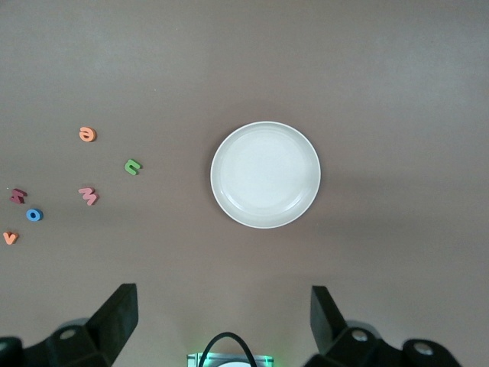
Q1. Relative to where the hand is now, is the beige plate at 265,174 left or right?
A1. Looks like right.

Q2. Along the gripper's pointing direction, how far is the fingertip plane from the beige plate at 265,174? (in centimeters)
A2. Roughly 39 cm ahead of the tips.

